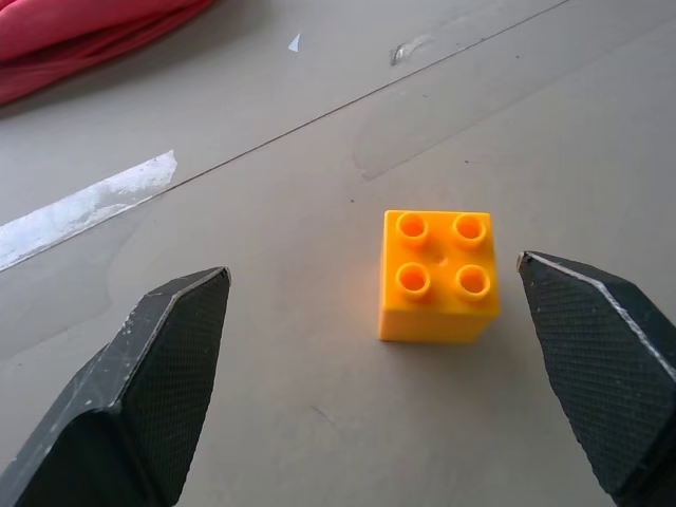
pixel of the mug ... can't see any mug
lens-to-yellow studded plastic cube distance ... 4 inches
